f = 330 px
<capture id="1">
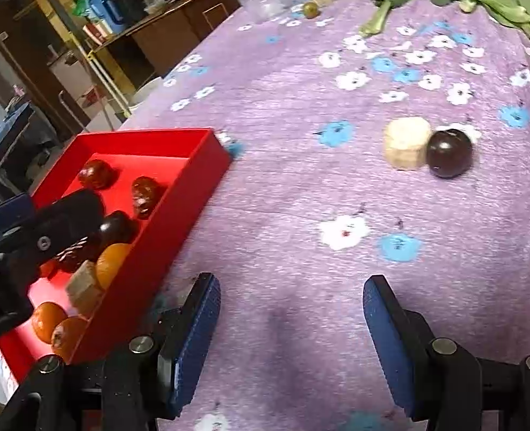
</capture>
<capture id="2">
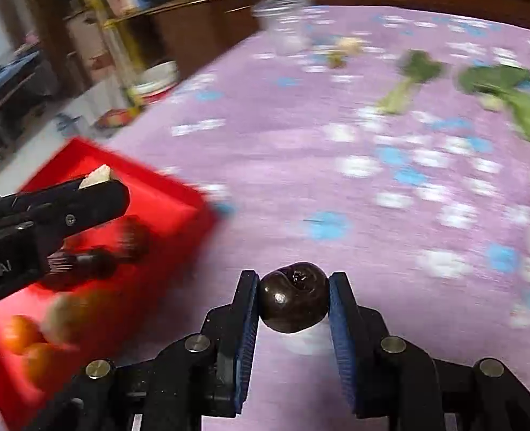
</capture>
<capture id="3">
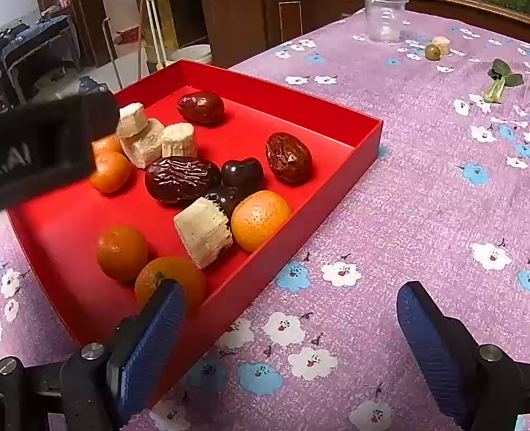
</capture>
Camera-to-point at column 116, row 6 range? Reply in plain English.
The range from the camera to the point at column 116, row 6 is 334.6 cm.

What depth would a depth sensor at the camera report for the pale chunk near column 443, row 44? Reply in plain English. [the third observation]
In camera coordinates, the pale chunk near column 443, row 44 has a depth of 38.9 cm.

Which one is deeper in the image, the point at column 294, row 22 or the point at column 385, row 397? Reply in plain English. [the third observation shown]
Of the point at column 385, row 397 and the point at column 294, row 22, the one farther from the camera is the point at column 294, row 22.

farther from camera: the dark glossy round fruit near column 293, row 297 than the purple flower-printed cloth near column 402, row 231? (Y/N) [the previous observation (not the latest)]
N.

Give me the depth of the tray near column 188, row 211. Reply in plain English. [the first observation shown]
The tray near column 188, row 211 lies at roughly 22.2 cm from the camera.

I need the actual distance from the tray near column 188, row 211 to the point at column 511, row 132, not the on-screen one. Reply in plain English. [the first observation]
Measured in 3D, the distance from the tray near column 188, row 211 to the point at column 511, row 132 is 21.7 cm.

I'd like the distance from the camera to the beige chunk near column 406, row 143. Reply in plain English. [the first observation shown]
Seen from the camera, the beige chunk near column 406, row 143 lies at a depth of 16.6 cm.

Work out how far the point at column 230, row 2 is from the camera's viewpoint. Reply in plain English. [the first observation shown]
In camera coordinates, the point at column 230, row 2 has a depth of 128.8 cm.

